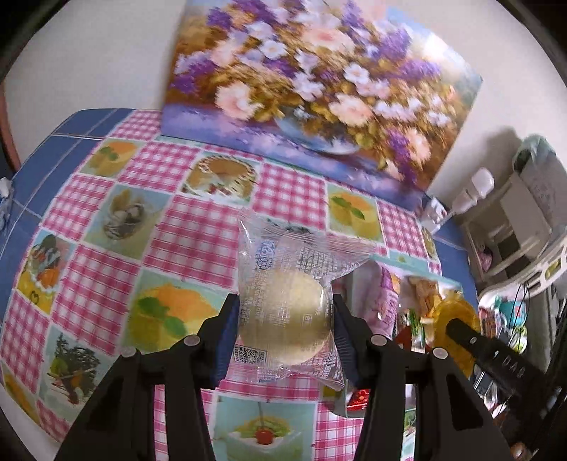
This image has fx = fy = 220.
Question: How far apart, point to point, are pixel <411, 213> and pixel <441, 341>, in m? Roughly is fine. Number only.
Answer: 0.38

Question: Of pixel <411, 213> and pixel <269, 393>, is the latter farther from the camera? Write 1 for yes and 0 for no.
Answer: 0

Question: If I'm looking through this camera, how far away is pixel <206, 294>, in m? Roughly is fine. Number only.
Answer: 0.24

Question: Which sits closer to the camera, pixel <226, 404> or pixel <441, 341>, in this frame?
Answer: pixel <441, 341>

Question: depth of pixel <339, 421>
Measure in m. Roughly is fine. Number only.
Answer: 0.20

